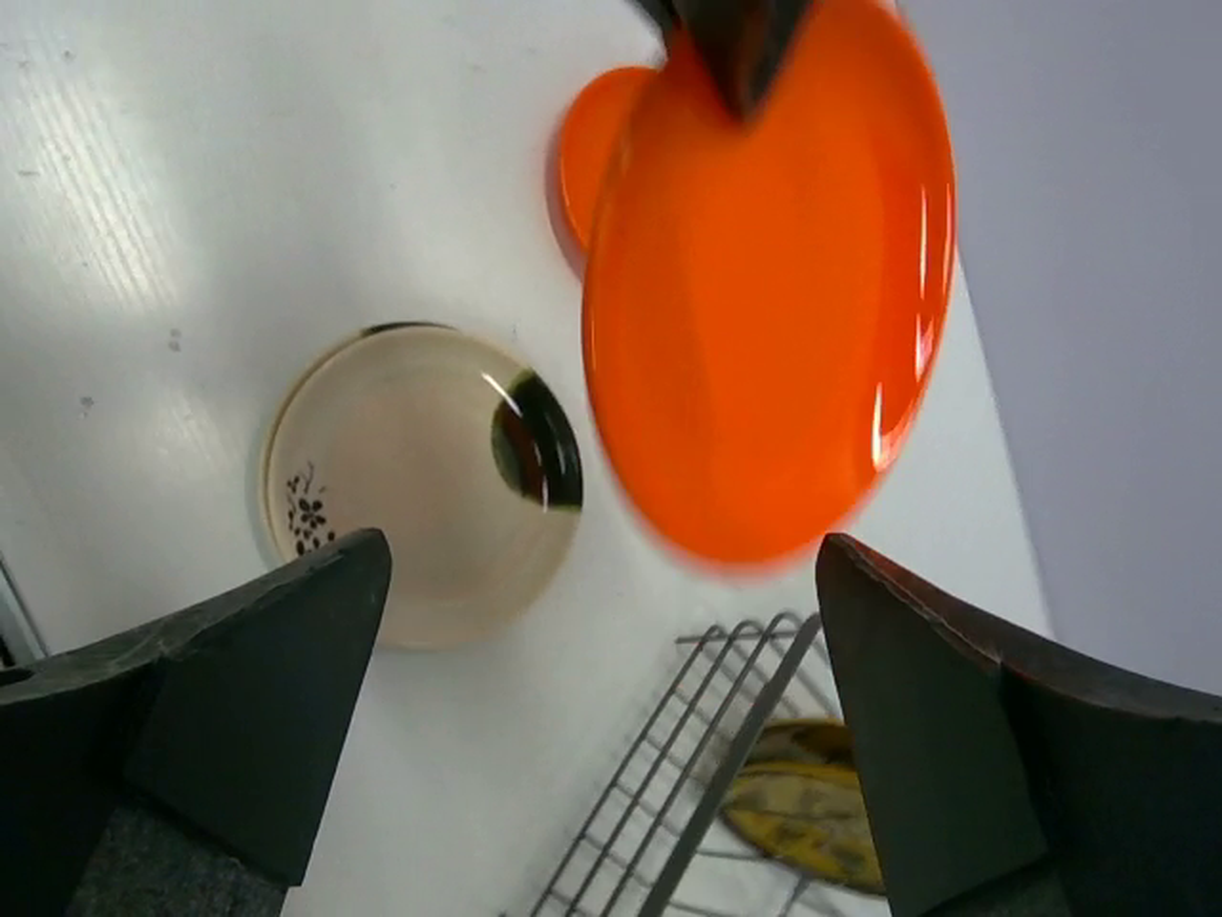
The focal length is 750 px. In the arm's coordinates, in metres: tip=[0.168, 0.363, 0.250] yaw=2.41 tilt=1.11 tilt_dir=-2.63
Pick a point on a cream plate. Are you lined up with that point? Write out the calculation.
Cream plate: pixel (422, 434)
Spot straight below the gripper: (339, 551)
Error right in the image ~ 0.034 m
Error up in the image ~ 0.058 m
Image right, in the arm's axes = (cos(yaw), sin(yaw)) = (cos(2.41), sin(2.41)) = (-0.744, 0.668)
Image up, in the arm's axes = (-sin(yaw), cos(yaw)) = (-0.668, -0.744)
Move = error right * image right + error up * image up = 0.034 * (-0.744, 0.668) + 0.058 * (-0.668, -0.744) = (-0.064, -0.020) m
New position = tip + move = (0.168, 0.363) + (-0.064, -0.020) = (0.104, 0.343) m
Length of the move = sqrt((-0.064)**2 + (-0.020)**2) = 0.067 m
Lined up (within 0.02 m)? 0.067 >= 0.02, so no
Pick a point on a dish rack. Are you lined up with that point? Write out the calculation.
Dish rack: pixel (642, 830)
Spot straight below the gripper: (339, 551)
Error right in the image ~ 0.179 m
Error up in the image ~ -0.159 m
Image right, in the arm's axes = (cos(yaw), sin(yaw)) = (cos(2.41), sin(2.41)) = (-0.744, 0.668)
Image up, in the arm's axes = (-sin(yaw), cos(yaw)) = (-0.668, -0.744)
Move = error right * image right + error up * image up = 0.179 * (-0.744, 0.668) + (-0.159) * (-0.668, -0.744) = (-0.027, 0.238) m
New position = tip + move = (0.168, 0.363) + (-0.027, 0.238) = (0.141, 0.601) m
Length of the move = sqrt((-0.027)**2 + 0.238**2) = 0.240 m
Lined up (within 0.02 m)? 0.240 >= 0.02, so no
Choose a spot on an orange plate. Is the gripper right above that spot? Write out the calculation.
Orange plate: pixel (770, 266)
Spot straight below the gripper: (339, 551)
Error right in the image ~ 0.059 m
Error up in the image ~ 0.075 m
Image right, in the arm's axes = (cos(yaw), sin(yaw)) = (cos(2.41), sin(2.41)) = (-0.744, 0.668)
Image up, in the arm's axes = (-sin(yaw), cos(yaw)) = (-0.668, -0.744)
Move = error right * image right + error up * image up = 0.059 * (-0.744, 0.668) + 0.075 * (-0.668, -0.744) = (-0.094, -0.016) m
New position = tip + move = (0.168, 0.363) + (-0.094, -0.016) = (0.074, 0.347) m
Length of the move = sqrt((-0.094)**2 + (-0.016)**2) = 0.095 m
Lined up (within 0.02 m)? 0.095 >= 0.02, so no
